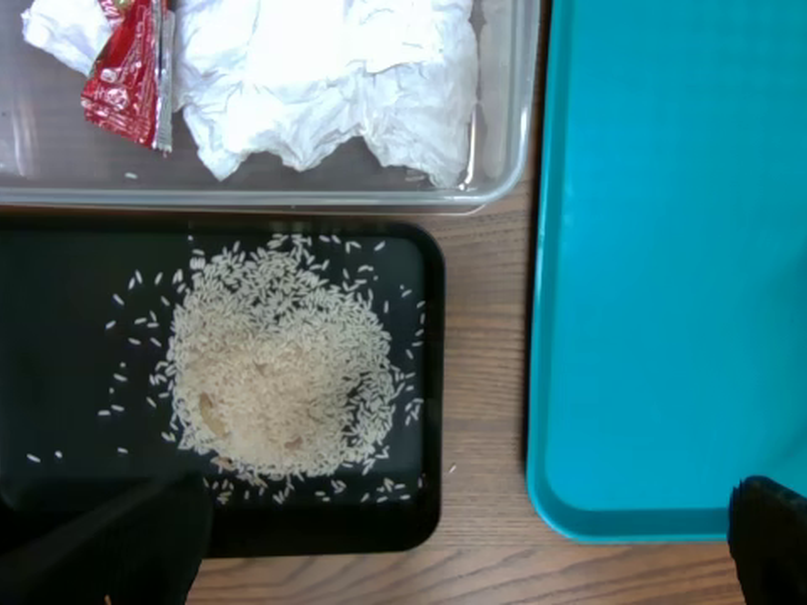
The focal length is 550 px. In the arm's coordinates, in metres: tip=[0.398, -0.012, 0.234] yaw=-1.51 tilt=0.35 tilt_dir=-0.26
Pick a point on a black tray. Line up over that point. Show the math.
Black tray: pixel (5, 498)
Spot straight below the gripper: (426, 310)
Offset right in the picture ≈ -0.248 m
Offset up in the picture ≈ -0.111 m
Picture right, in the arm's axes = (cos(yaw), sin(yaw)) = (cos(-1.51), sin(-1.51)) = (0.061, -0.998)
Picture up, in the arm's axes = (-sin(yaw), cos(yaw)) = (0.998, 0.061)
Move = offset right × picture right + offset up × picture up = -0.248 × (0.061, -0.998) + (-0.111) × (0.998, 0.061) = (-0.126, 0.241) m
Goal = tip + move = (0.398, -0.012) + (-0.126, 0.241) = (0.272, 0.229) m
Distance to move = √((-0.126)² + 0.241²) = 0.272 m
Lined up to begin with (within 0.02 m)? 0.272 ≥ 0.02, so no
